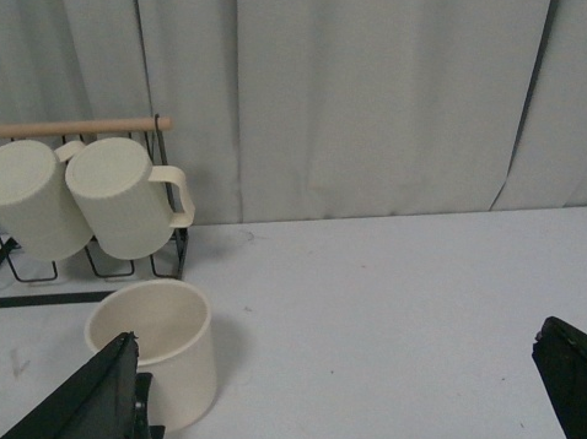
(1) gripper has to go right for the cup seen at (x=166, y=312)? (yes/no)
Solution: No.
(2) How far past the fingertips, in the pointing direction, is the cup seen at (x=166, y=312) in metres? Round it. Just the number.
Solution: 0.25
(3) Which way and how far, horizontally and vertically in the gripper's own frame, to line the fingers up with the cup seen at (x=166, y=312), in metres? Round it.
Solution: left 0.10, down 0.21
